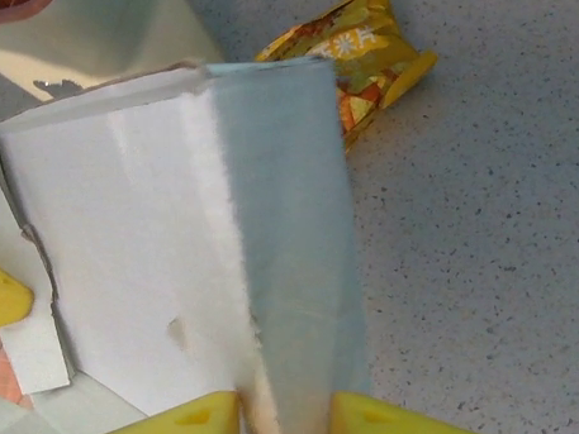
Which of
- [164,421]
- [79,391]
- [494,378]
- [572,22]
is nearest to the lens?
[164,421]

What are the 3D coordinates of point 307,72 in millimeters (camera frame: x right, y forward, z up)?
(3, 81, 23)

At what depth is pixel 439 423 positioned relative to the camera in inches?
2.95

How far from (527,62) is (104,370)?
14.54 inches

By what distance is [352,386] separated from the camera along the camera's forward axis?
101 millimetres

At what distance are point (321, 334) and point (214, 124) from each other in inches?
1.76

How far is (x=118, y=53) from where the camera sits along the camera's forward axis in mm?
350

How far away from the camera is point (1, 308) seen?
0.22 meters

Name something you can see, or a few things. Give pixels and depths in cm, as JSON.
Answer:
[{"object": "folded-up wall", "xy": [294, 304], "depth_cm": 8.9}]

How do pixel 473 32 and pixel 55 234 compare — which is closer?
pixel 55 234

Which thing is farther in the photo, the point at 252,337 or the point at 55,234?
the point at 55,234

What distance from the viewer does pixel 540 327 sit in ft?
1.04

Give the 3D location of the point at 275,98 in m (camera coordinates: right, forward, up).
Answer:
(-0.002, 0.079, 0.019)

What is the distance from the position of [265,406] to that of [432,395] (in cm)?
26.7

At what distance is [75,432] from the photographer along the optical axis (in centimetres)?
21.3

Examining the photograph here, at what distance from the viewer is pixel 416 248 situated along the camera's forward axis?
36.4 cm

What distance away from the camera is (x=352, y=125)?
15.55 inches

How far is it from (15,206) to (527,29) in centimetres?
38.9
